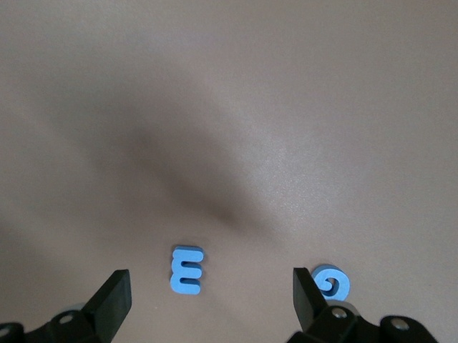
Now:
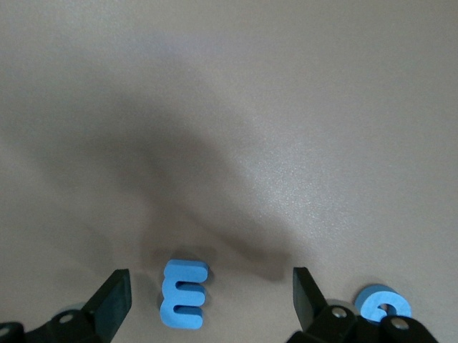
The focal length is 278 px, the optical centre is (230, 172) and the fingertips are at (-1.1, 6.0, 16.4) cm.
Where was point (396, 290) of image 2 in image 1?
[340, 268]
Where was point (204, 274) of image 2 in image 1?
[201, 256]
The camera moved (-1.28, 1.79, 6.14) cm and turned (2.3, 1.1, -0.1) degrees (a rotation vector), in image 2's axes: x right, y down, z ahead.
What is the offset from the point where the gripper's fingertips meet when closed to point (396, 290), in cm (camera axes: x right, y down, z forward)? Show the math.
In image 1: (340, 268)
Lens distortion: small
Without the rotation = (340, 268) rotated by (-2.3, -1.1, 0.1) degrees = (335, 280)
Parallax in x = 335 - 396 = -61 px
Pixels from centre = 335 - 230 = 105 px
Depth = (focal length * move right - pixels from centre * move ahead) / parallax = (278 * (-1.28) - 105 * 6.14) / (-61) = (-355.84 - 644.7) / (-61) = -1000.54 / (-61) = 16.4 cm
Right of the camera ≈ 9.9 cm
Down from the camera ≈ 7.1 cm
Offset = (right, down, depth) - fingertips = (9.9, 7.1, 16.4) - (-1.1, 6.0, 16.4) = (11.0, 1.1, 0.0) cm
Is that point where the fingertips would close? no
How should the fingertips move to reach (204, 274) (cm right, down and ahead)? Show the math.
In image 1: (201, 256)
Lens distortion: small
Without the rotation = (201, 256) rotated by (-2.3, -1.1, 0.1) degrees = (195, 268)
Parallax in x = 195 - 204 = -9 px, too small to triangulate
Estimated depth ≈ 15.1 cm
Right of the camera = (x - centre x) * depth / focal length = (204 - 230) * 15.1 / 278 = -1.4 cm
Down from the camera = (y - centre y) * depth / focal length = (274 - 172) * 15.1 / 278 = 5.5 cm
Offset = (right, down, depth) - fingertips = (-1.4, 5.5, 15.1) - (-1.1, 6.0, 16.4) = (-0.3, -0.5, -1.3) cm
Is that point where the fingertips would close? yes
